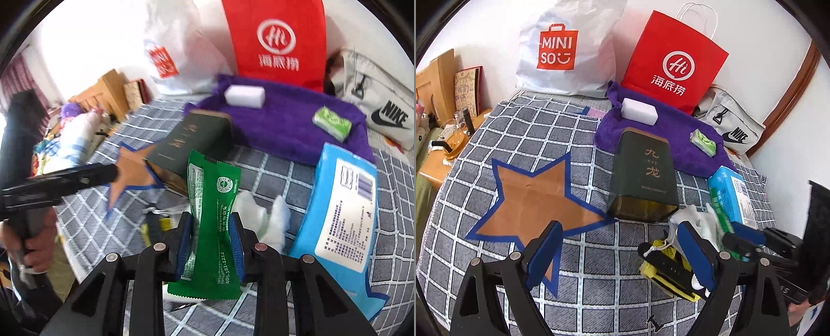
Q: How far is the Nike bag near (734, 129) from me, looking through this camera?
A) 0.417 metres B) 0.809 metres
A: A
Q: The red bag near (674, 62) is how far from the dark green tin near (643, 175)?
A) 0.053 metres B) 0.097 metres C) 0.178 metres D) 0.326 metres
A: D
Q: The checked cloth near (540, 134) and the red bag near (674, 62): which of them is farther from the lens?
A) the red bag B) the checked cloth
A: A
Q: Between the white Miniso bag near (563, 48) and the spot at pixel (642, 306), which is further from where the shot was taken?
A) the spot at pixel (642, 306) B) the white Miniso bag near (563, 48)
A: B
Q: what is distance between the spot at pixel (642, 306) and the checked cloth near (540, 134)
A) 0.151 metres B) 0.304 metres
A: B
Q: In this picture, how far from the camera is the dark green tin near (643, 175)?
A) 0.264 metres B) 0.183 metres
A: B
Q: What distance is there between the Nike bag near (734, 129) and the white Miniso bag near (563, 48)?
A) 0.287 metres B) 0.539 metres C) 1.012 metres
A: B
